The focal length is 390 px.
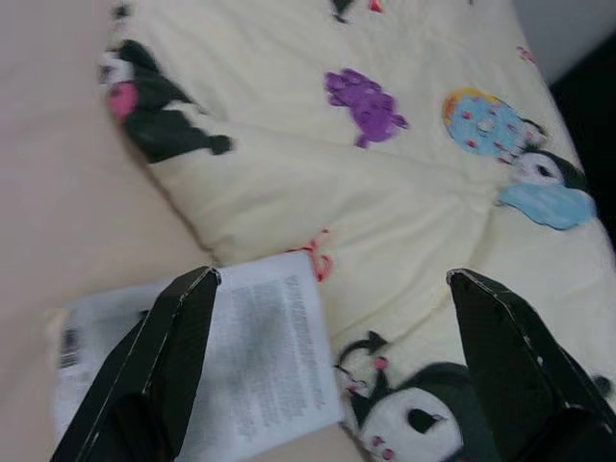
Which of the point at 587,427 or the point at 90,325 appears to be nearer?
the point at 587,427

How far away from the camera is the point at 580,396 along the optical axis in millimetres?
65

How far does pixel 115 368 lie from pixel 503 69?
2.276 ft

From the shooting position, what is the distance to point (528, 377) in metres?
0.073

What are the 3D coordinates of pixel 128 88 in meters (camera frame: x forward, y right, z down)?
(0.338, -0.160, -0.123)

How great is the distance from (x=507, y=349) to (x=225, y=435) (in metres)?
0.250

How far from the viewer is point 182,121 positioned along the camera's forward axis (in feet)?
1.049

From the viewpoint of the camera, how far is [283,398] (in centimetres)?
29.7

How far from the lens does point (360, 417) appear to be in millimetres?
309

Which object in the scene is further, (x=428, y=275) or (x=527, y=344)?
(x=428, y=275)

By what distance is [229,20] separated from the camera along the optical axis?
42.7cm

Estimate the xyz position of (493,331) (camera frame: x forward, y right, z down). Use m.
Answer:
(0.088, 0.041, 0.023)

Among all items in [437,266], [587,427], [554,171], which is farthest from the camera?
[554,171]

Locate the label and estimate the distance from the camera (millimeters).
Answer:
(260, 355), 304 millimeters

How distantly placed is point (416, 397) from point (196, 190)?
24.5 cm

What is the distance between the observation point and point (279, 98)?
411 millimetres

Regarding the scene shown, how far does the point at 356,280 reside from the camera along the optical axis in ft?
1.116

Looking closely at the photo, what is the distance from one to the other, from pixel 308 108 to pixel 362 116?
0.222ft
